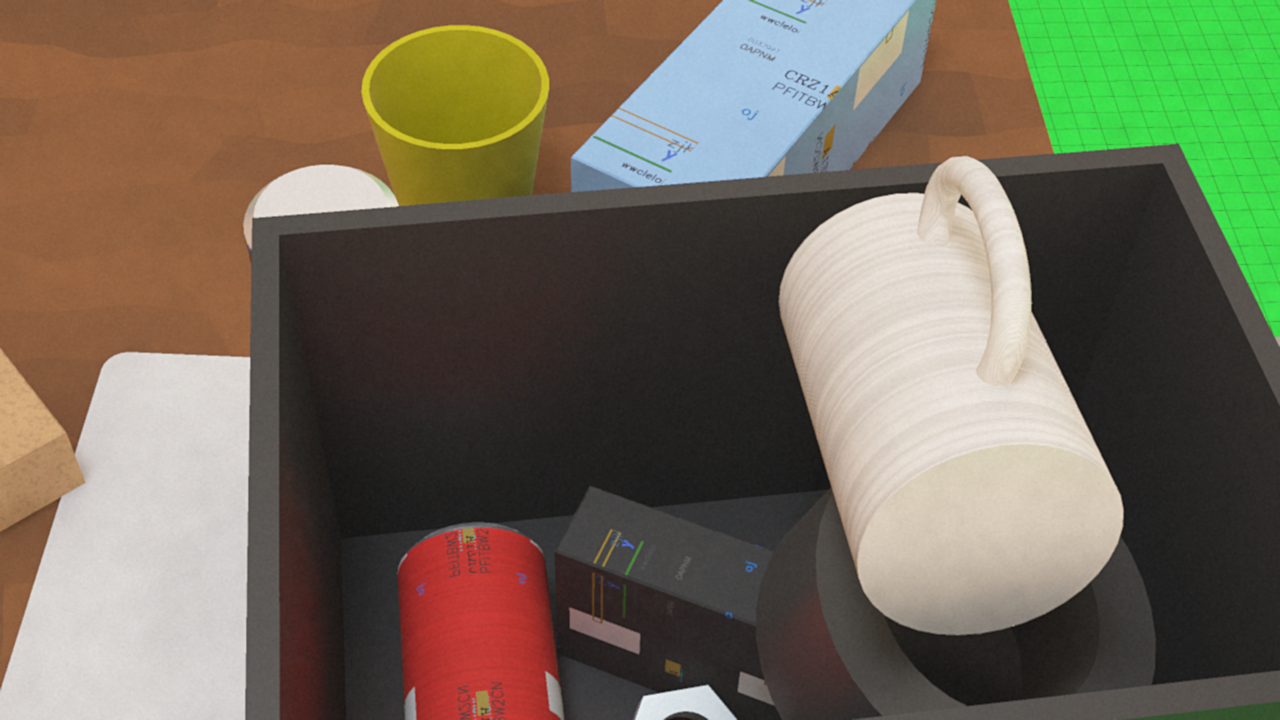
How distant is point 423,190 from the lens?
2.297ft

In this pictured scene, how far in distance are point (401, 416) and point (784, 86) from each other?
0.777 ft

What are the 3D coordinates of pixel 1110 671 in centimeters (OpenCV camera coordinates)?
(14.4, 9.5, 51.5)

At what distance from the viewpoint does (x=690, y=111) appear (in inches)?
27.91

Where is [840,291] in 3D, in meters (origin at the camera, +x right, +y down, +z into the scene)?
(0.058, -0.020, 0.491)

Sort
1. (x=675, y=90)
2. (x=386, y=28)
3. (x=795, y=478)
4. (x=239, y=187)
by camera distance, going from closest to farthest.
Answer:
1. (x=795, y=478)
2. (x=675, y=90)
3. (x=239, y=187)
4. (x=386, y=28)

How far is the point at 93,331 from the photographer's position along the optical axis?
0.715 meters

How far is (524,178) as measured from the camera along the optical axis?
0.714 m

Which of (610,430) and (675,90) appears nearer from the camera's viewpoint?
(610,430)

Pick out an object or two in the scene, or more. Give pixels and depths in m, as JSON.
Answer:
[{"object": "mug", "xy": [945, 410], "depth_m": 0.438}, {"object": "box", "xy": [661, 602], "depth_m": 0.559}]

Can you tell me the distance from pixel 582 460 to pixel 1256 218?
1.433 m

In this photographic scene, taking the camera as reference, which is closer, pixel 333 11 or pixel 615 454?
pixel 615 454

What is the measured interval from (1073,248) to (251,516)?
291 millimetres

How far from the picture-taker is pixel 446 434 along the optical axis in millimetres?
605

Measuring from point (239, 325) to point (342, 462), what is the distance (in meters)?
0.137

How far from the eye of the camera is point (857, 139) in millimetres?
777

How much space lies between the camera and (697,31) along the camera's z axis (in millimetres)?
743

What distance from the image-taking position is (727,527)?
25.71 inches
